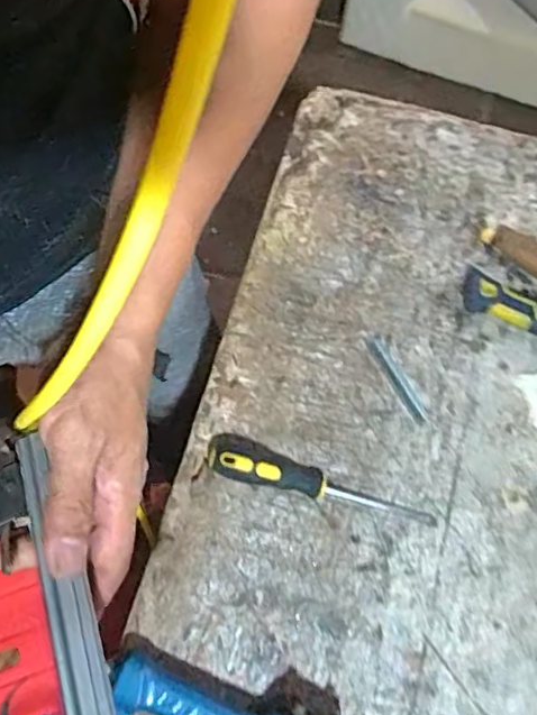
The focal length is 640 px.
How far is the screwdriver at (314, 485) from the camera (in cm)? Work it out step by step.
Edges: (207, 447), (436, 524)
Actual size parallel to the image plane ≈ 19.8 cm
Size in the image = √((436 - 207)² + (524 - 447)²) = 242 px
Distance = focal length · actual size / size in the image = 640 · 19.8 / 242 = 52.4 cm
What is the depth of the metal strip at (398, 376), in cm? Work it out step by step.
Edges: (369, 336), (424, 423)
Actual size parallel to the image plane ≈ 9.1 cm
Size in the image = √((424 - 369)² + (423 - 336)²) = 103 px
Distance = focal length · actual size / size in the image = 640 · 9.1 / 103 = 56.5 cm
